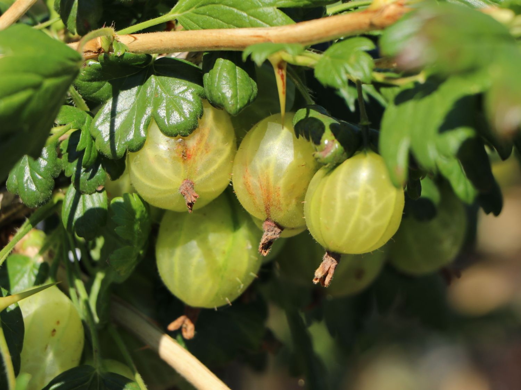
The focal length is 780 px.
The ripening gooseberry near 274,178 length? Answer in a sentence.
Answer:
The maximum extent of the ripening gooseberry near 274,178 is roughly 25 millimetres.
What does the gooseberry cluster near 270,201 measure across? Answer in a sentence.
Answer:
To grasp the gooseberry cluster near 270,201, the gripper must open about 50 millimetres.
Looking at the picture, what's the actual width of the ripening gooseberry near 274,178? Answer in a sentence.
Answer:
The breadth of the ripening gooseberry near 274,178 is about 14 millimetres.
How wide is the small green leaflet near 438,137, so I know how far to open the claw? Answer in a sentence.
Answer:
The span of the small green leaflet near 438,137 from edge to edge is 23 millimetres.
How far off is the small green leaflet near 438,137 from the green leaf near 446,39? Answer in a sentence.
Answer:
The small green leaflet near 438,137 lies at a distance from the green leaf near 446,39 of about 15 millimetres.
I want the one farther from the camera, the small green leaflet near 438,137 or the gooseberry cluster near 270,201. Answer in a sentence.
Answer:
Of the small green leaflet near 438,137 and the gooseberry cluster near 270,201, the more remote from the camera is the gooseberry cluster.
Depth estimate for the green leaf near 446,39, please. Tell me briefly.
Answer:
The depth of the green leaf near 446,39 is 106 millimetres.
